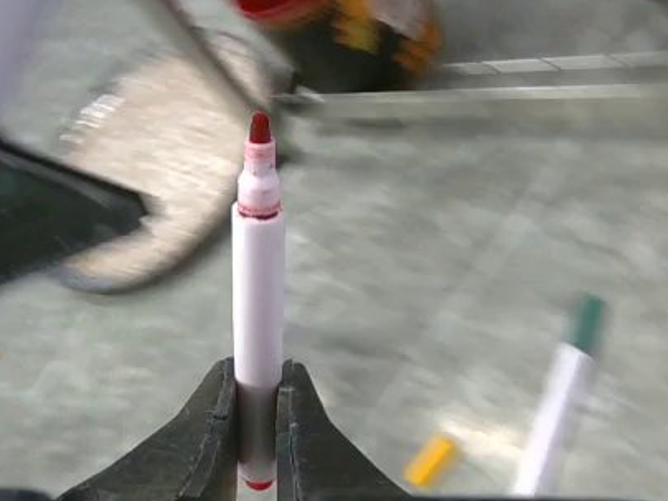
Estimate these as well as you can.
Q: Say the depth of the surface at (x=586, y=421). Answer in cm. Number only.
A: 33.0
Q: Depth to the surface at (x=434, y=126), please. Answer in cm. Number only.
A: 46.2
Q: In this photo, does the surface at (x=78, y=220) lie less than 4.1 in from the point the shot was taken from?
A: No
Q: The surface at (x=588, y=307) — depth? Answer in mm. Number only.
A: 355
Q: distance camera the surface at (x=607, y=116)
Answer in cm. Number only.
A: 40.4
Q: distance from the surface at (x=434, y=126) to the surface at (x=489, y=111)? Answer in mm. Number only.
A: 41
